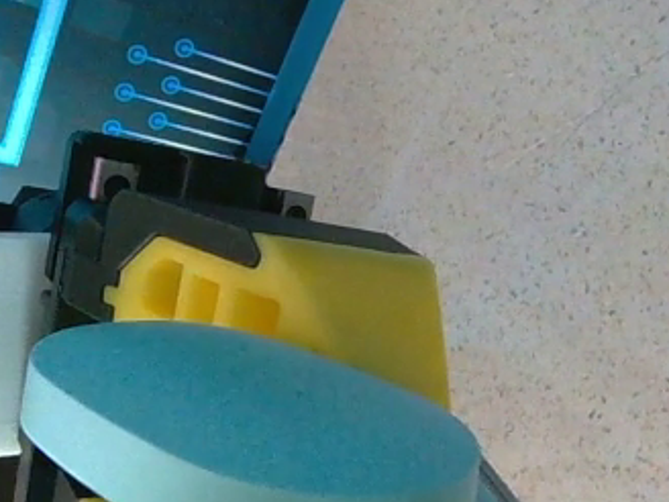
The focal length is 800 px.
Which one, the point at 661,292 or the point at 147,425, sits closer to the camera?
the point at 147,425

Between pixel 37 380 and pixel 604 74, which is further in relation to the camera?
pixel 604 74

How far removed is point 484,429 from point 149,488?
421 millimetres

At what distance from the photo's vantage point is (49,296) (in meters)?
0.169

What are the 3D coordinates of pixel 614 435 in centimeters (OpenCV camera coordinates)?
(14.1, 9.3, 40.2)

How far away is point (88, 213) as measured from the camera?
6.18 inches

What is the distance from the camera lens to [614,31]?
44.4cm

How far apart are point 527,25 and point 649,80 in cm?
10.4

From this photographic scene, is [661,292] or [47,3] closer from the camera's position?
[661,292]

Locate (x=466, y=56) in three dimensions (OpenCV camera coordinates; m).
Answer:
(0.088, -0.131, 0.541)

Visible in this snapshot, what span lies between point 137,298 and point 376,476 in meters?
0.079

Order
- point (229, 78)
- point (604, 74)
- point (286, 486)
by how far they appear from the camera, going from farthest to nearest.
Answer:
point (229, 78) → point (604, 74) → point (286, 486)

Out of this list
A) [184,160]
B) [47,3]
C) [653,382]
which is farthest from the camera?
[47,3]

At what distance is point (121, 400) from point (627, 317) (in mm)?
368

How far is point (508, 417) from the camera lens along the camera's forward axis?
18.10 inches

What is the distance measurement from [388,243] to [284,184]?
57.2 centimetres

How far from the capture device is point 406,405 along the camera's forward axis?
92mm

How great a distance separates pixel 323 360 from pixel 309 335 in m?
0.018

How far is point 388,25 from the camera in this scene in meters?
0.620

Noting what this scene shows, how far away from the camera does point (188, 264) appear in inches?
5.31

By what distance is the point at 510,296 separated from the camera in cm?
47.4

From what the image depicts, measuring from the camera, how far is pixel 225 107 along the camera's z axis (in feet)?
2.534

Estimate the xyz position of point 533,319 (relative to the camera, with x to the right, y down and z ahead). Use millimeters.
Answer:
(113, 39, 457)
